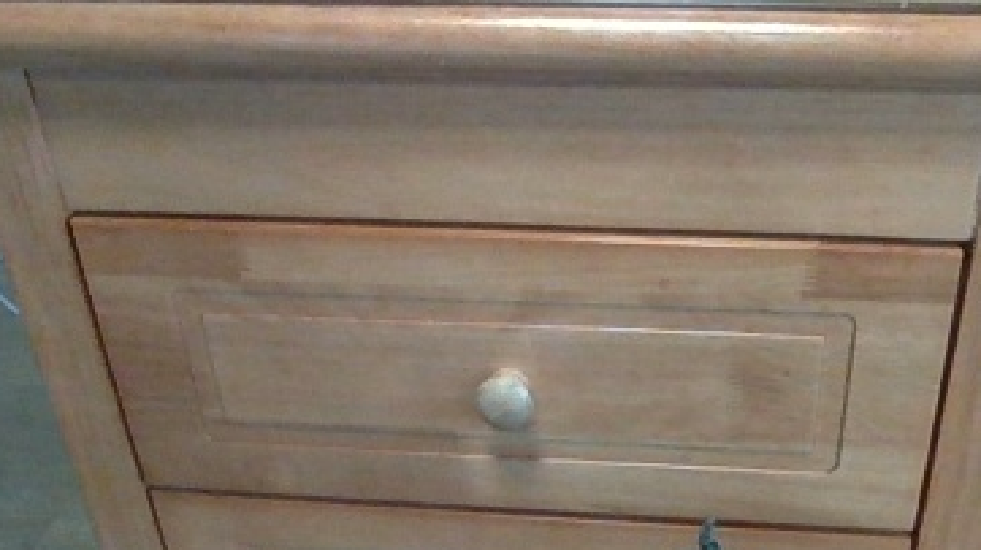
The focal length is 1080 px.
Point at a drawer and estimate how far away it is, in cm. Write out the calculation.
Position in the image: (372, 364)
Edges: (110, 358), (938, 389)
Size in pixels = sqrt((938 - 110)**2 + (389 - 358)**2) = 829 px
Real size ~ 37.1 cm
Depth = focal length * real size / size in pixels = 1080 * 37.1 / 829 = 48.3 cm
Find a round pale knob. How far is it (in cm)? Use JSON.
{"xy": [505, 399], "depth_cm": 46.0}
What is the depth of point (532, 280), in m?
0.450
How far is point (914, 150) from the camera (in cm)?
40.6
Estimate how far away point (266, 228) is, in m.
0.452
